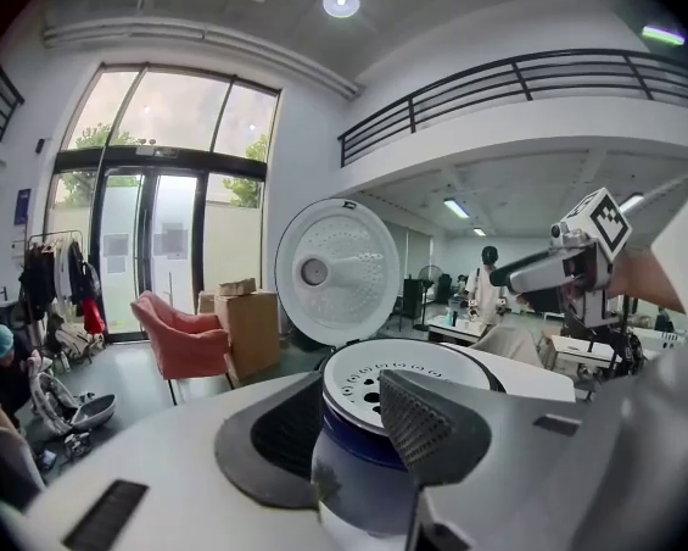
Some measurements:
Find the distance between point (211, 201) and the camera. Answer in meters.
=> Approx. 2.18 m.
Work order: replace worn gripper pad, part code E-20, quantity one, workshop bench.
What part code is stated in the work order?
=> Part code E-20
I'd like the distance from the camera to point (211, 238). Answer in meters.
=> Approx. 2.24 m.
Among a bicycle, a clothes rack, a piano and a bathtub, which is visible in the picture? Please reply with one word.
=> Rack
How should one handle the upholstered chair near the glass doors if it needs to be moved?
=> Lift it by its frame with both hands rather than dragging it across the floor.
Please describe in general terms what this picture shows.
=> The picture shows a wide-angle view of a spacious indoor workspace with gripper jaws around a container in the foreground, and with furniture, glass doors and people in the background.
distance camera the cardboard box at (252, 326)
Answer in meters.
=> Approx. 1.55 m.
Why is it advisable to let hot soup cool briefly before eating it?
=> Letting it cool briefly helps to prevent burns to the mouth and tongue.
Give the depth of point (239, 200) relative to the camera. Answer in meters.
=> Approx. 2.44 m.
